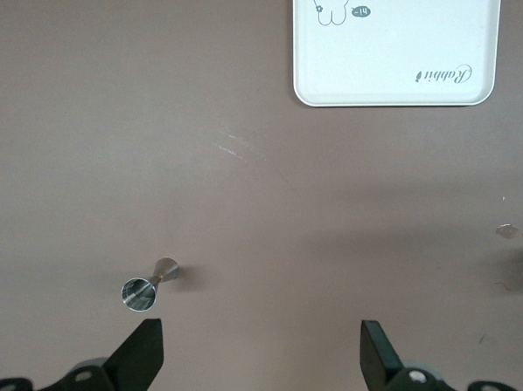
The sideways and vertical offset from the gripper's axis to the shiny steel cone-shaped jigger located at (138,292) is 19.4cm left and 7.7cm down.
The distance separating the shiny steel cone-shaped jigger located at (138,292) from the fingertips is 37.0cm.
